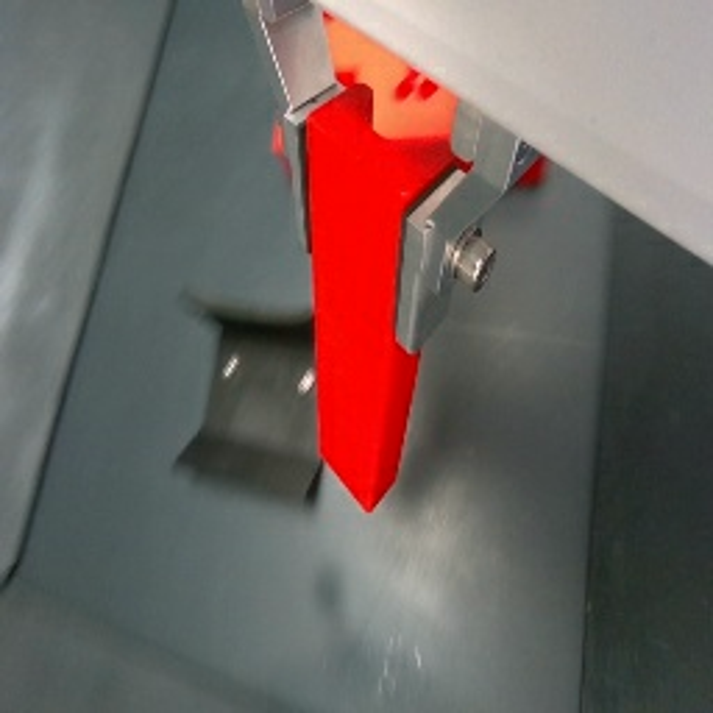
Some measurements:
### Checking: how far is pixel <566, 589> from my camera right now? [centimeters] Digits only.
31

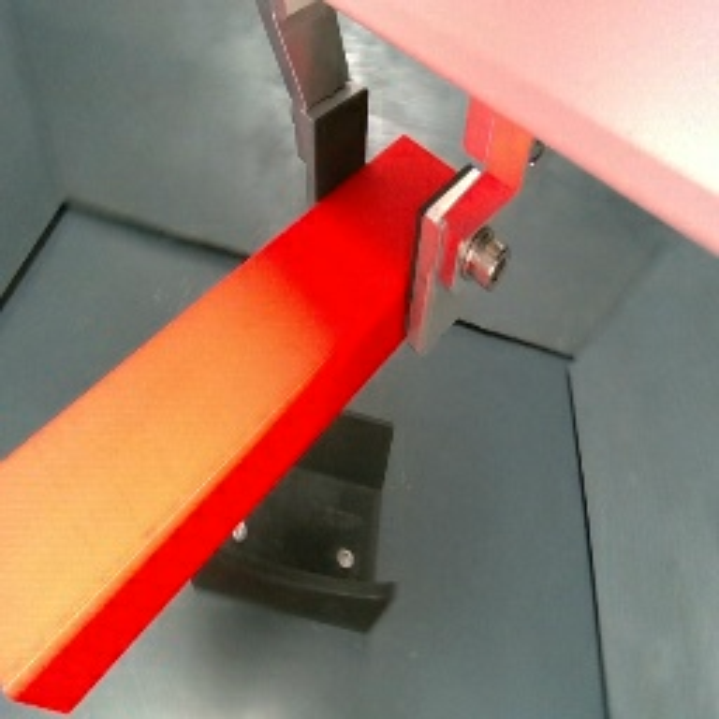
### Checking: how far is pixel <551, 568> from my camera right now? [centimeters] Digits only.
34

